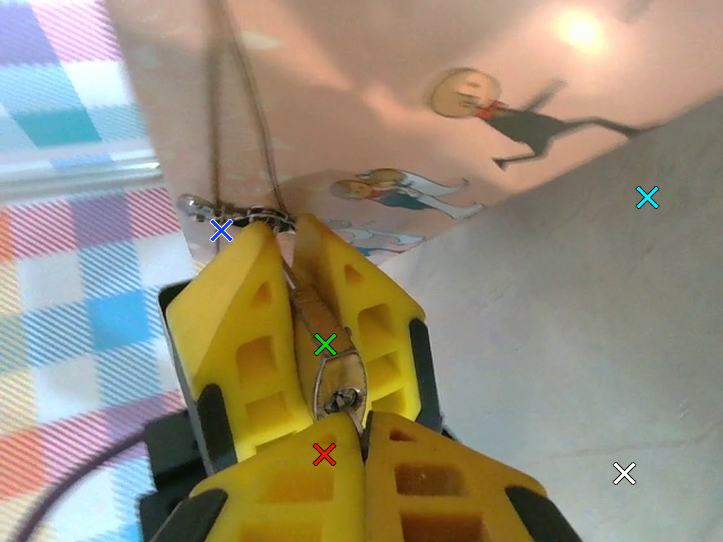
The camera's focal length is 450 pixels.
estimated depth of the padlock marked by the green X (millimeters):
93
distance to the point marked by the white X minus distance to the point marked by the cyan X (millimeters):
33
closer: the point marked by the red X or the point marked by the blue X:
point marked by the red X
